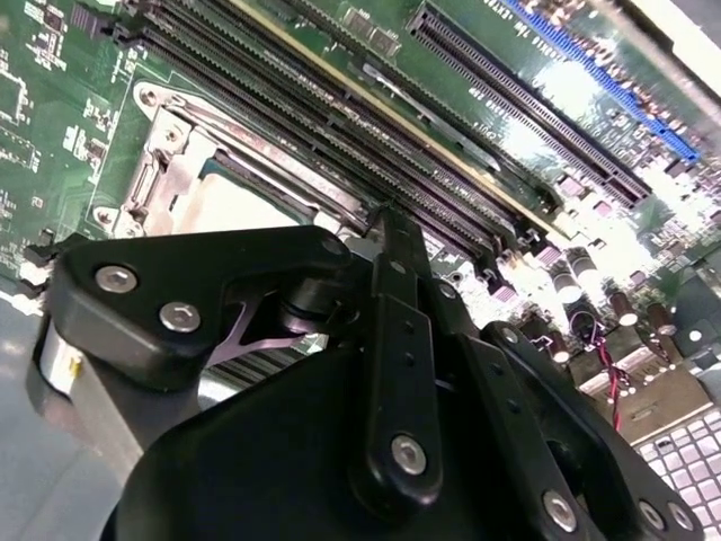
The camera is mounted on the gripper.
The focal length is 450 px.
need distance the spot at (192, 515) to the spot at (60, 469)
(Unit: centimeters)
Estimated: 16.0 centimeters.
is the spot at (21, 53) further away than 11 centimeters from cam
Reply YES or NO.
YES.
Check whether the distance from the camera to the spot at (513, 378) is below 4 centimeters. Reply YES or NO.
NO.
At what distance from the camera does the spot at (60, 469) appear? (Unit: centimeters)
The depth is 17.0 centimeters.
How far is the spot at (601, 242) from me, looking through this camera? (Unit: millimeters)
159 millimeters or so.
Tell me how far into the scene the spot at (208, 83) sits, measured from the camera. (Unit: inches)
I'd estimate 5.5 inches.
